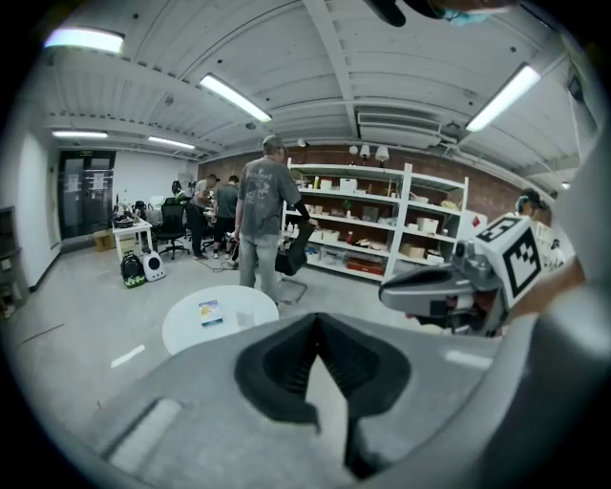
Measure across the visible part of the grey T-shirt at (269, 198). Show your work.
Physical size ≈ 64.5 cm
Opposite edges: (267, 157), (271, 234)
Apparent size = √((271 - 267)² + (234 - 157)²) = 77 px
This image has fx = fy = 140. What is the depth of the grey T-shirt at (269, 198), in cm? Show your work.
Distance from the camera = focal length × physical size / apparent size = 140 × 64.5 / 77 = 117.3 cm
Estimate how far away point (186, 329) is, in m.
0.415
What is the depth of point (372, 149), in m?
2.449
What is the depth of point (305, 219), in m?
1.449
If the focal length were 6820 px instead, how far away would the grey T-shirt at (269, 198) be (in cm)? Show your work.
Distance from the camera = focal length × physical size / apparent size = 6820 × 64.5 / 77 = 5712.9 cm
